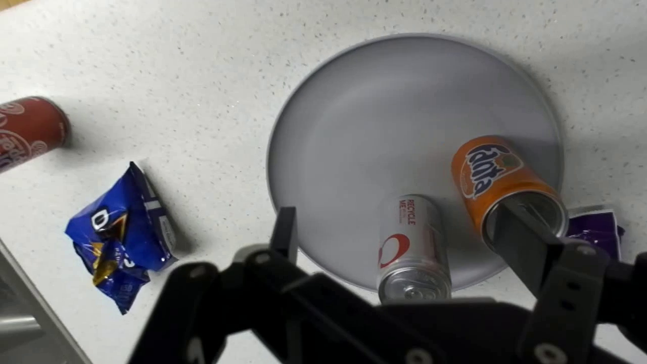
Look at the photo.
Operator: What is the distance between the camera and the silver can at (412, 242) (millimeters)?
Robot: 293
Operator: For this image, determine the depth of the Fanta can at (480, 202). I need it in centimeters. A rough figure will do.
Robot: 25
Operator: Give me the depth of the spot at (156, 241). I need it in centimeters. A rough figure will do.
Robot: 39
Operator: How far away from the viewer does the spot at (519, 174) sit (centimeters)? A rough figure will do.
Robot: 25
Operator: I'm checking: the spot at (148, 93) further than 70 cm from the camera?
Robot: No
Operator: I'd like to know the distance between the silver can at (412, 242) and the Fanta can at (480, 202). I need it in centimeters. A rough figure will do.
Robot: 7
